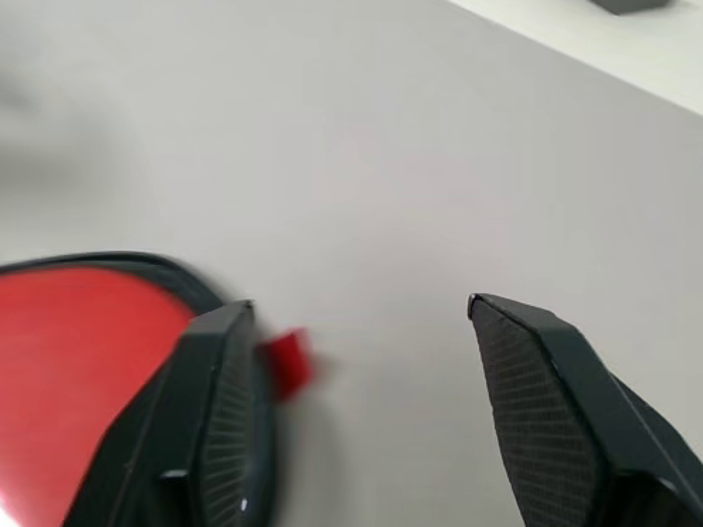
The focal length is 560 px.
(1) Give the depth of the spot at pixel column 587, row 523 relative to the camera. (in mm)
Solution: 65 millimetres.
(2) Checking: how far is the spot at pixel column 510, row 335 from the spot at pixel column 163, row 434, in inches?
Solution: 2.0 inches.
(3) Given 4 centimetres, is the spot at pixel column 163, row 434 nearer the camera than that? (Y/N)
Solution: N.
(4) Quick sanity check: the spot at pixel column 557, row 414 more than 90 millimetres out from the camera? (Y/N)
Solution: N.
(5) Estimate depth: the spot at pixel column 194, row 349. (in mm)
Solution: 75 millimetres.
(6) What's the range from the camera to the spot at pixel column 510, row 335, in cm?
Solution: 8.6 centimetres.
